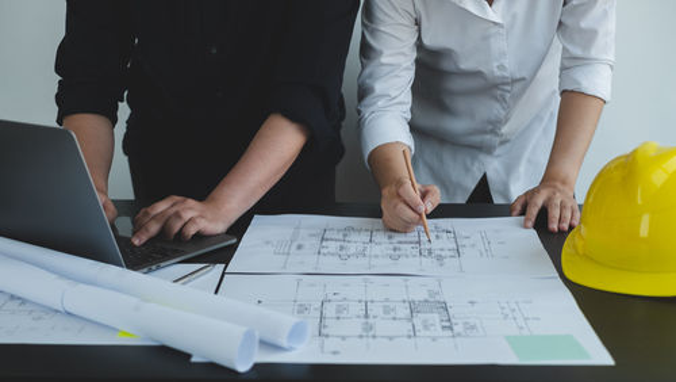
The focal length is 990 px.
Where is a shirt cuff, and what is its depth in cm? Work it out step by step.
Position in the image: (384, 133)
Edge pixels: (361, 136), (410, 129)
Span in pixels = sqrt((410 - 361)^2 + (136 - 129)^2) = 49 px
True span: about 7.8 cm
Distance = focal length * true span / span in pixels = 990 * 7.8 / 49 = 157.6 cm
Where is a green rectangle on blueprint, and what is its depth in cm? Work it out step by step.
Position in the image: (546, 347)
Edge pixels: (510, 346), (588, 354)
Span in pixels = sqrt((588 - 510)^2 + (354 - 346)^2) = 78 px
True span: about 8.3 cm
Distance = focal length * true span / span in pixels = 990 * 8.3 / 78 = 105.3 cm
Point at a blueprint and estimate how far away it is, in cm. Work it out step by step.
Position in the image: (425, 319)
Edge pixels: (219, 291), (595, 335)
Span in pixels = sqrt((595 - 219)^2 + (335 - 291)^2) = 379 px
True span: about 42.3 cm
Distance = focal length * true span / span in pixels = 990 * 42.3 / 379 = 110.5 cm
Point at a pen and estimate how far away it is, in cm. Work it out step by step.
Position in the image: (415, 190)
Edge pixels: (404, 149), (430, 241)
Span in pixels = sqrt((430 - 404)^2 + (241 - 149)^2) = 96 px
True span: about 13.4 cm
Distance = focal length * true span / span in pixels = 990 * 13.4 / 96 = 138.2 cm
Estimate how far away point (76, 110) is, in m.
1.586
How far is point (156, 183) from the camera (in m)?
1.668
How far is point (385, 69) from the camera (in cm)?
159.4
